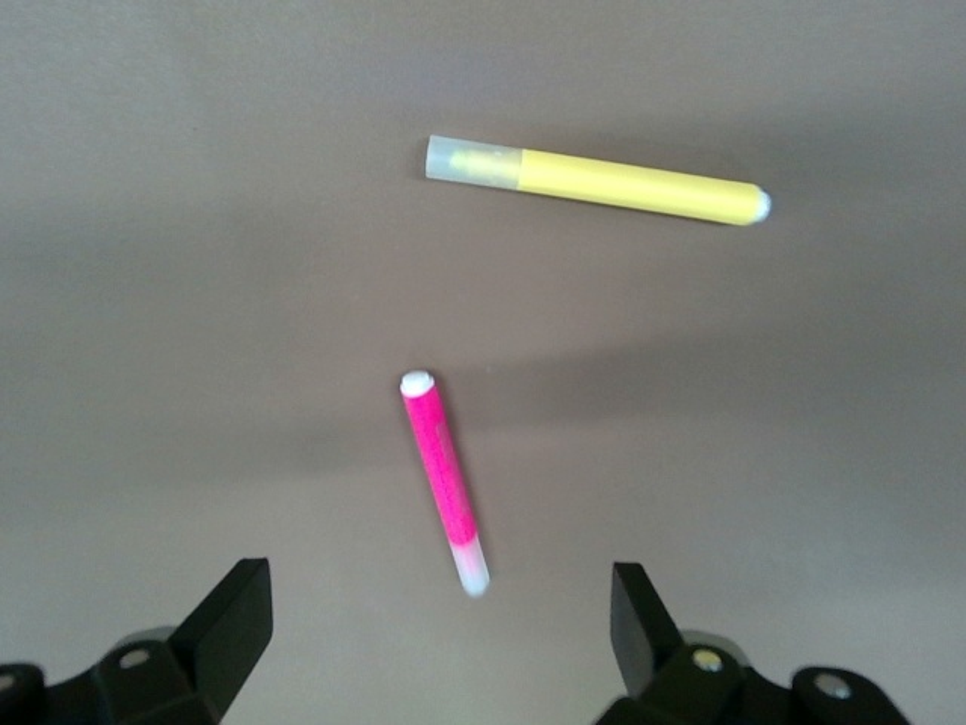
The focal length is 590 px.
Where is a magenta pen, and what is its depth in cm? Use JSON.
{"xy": [420, 396], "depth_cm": 25.7}
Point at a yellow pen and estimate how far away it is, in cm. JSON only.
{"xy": [455, 159], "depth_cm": 21.8}
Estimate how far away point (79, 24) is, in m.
0.20
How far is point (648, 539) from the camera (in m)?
0.31
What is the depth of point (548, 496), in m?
0.29
